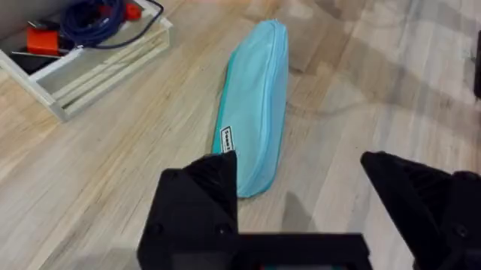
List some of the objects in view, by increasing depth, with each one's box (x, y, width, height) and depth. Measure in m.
- light blue pencil case: [213, 20, 76, 177]; 0.279 m
- orange plastic object: [27, 27, 32, 29]; 0.317 m
- dark blue cable: [60, 0, 104, 50]; 0.331 m
- white wooden box: [0, 0, 172, 121]; 0.333 m
- orange plastic object: [126, 3, 16, 18]; 0.347 m

